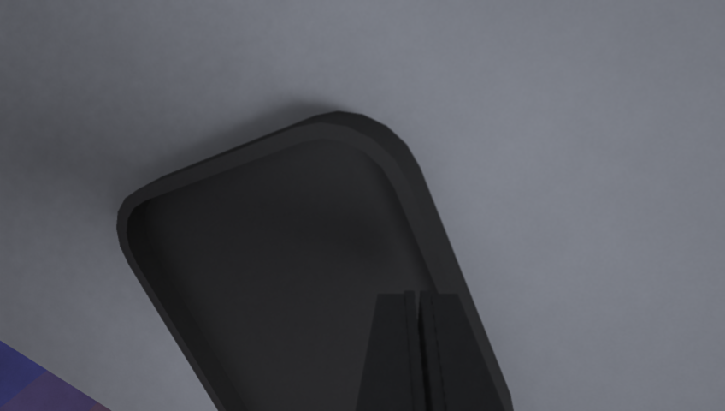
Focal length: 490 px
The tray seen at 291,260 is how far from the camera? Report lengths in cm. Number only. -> 15.4
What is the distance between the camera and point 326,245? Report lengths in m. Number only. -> 0.147
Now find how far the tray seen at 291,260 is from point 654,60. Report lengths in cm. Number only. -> 10.8
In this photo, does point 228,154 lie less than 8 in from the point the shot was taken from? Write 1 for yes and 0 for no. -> 1
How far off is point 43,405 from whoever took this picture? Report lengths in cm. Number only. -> 35.7
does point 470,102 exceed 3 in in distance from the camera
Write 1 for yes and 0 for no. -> 1
